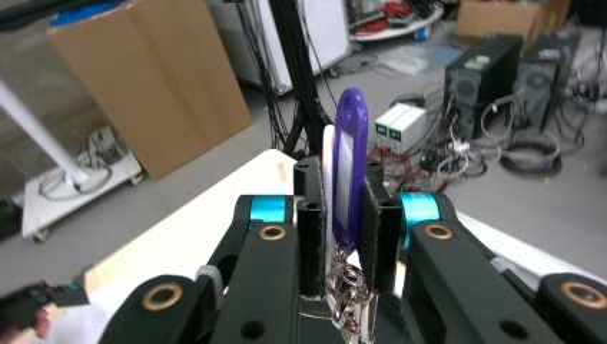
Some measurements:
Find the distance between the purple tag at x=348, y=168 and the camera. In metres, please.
0.09 meters.

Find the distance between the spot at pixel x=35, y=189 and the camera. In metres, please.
1.97 meters.

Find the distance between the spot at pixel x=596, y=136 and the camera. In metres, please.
1.34 meters.

